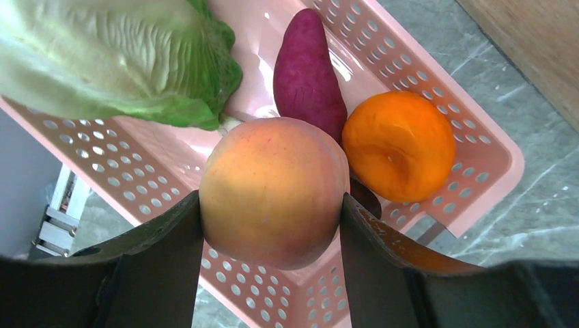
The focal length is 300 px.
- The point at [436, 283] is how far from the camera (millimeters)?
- 50 millimeters
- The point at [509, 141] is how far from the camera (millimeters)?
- 177 millimeters
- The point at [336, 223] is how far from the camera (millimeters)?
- 131 millimeters
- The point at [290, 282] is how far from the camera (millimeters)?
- 282 millimeters
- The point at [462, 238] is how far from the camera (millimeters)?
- 274 millimeters
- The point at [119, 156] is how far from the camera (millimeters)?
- 237 millimeters
